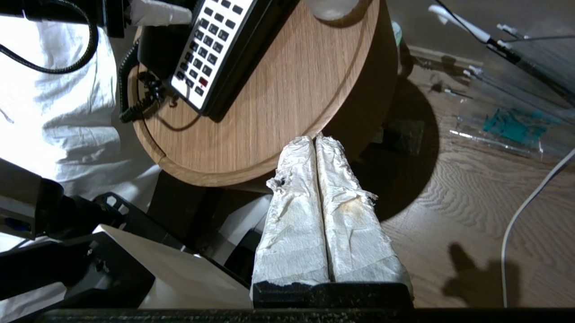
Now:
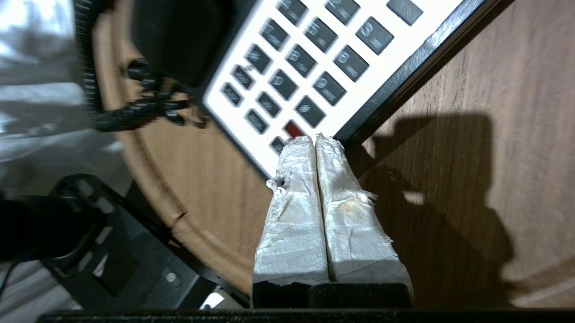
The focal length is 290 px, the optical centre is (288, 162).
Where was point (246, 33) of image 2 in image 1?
[184, 49]
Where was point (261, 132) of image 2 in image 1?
[191, 87]
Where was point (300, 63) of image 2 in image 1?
[202, 53]
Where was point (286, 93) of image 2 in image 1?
[199, 66]
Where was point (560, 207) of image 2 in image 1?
[313, 88]
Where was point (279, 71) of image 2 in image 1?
[196, 58]
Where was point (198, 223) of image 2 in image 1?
[172, 158]
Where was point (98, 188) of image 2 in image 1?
[119, 199]
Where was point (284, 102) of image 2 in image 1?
[198, 70]
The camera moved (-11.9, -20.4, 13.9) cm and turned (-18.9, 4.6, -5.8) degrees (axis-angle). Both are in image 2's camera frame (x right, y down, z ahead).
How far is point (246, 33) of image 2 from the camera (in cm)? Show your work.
In image 1: (184, 49)
Lens distortion: small
With the camera's turn undone = (184, 49) rotated by (18.9, -4.6, 5.8) degrees = (150, -106)
Parallax in y = -106 - 33 = -139 px
Pixels from centre = -106 - 162 = -268 px
Depth = (focal length * move down - pixels from centre * move ahead) / parallax = (290 * (-20.4) - (-268) * 13.9) / (-139) = (-5916 - (-3725.2)) / (-139) = -2190.8 / (-139) = 15.8 cm
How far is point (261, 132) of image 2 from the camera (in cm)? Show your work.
In image 1: (191, 87)
Lens distortion: small
With the camera's turn undone = (191, 87) rotated by (18.9, -4.6, 5.8) degrees = (160, -48)
Parallax in y = -48 - 132 = -180 px
Pixels from centre = -48 - 162 = -210 px
Depth = (focal length * move down - pixels from centre * move ahead) / parallax = (290 * (-20.4) - (-210) * 13.9) / (-180) = (-5916 - (-2919)) / (-180) = -2997 / (-180) = 16.6 cm
